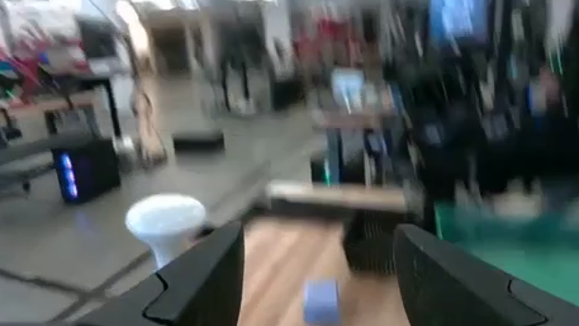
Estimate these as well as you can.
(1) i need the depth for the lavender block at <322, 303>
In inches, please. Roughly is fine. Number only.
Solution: 20
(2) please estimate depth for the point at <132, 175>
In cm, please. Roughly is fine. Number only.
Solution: 376
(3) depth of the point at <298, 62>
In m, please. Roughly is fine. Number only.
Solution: 4.29
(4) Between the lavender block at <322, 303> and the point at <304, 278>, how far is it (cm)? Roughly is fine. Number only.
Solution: 9
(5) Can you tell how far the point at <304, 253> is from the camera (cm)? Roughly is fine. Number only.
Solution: 67
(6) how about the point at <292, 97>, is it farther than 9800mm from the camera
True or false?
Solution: False.
